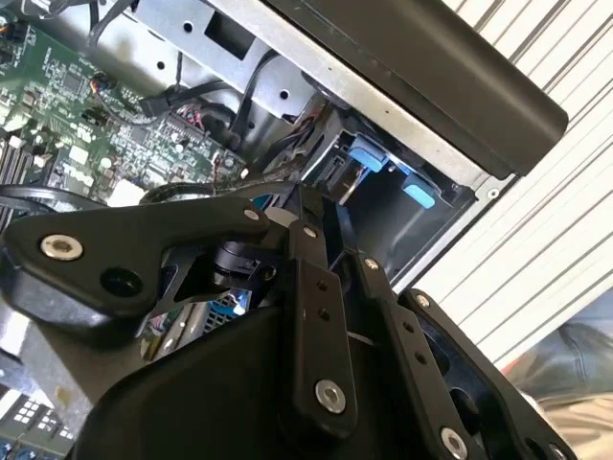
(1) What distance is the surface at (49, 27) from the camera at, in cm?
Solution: Roughly 28.1 centimetres from the viewpoint.
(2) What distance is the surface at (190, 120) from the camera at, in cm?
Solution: Roughly 29.6 centimetres from the viewpoint.
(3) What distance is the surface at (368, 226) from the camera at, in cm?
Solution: Roughly 26.1 centimetres from the viewpoint.
